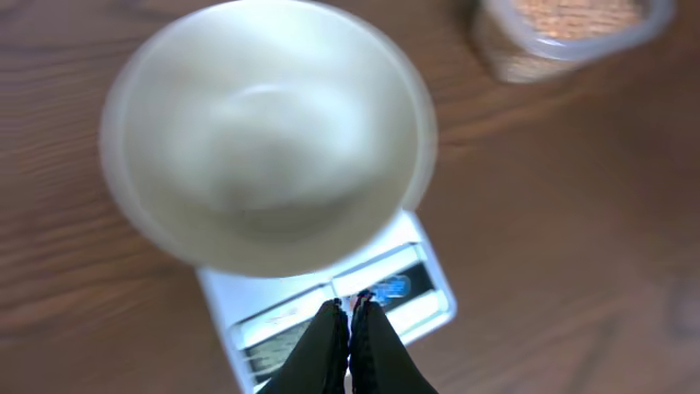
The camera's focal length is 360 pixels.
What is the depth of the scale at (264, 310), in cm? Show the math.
Physical span ~ 16.0 cm
Edge pixels: (217, 333), (437, 263)
Span in the image = sqrt((437 - 217)**2 + (333 - 263)**2) = 231 px
Depth = focal length * physical span / span in the image = 360 * 16.0 / 231 = 24.9 cm
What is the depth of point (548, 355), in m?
0.273
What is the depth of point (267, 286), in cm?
24.1
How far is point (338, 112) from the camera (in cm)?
25.9
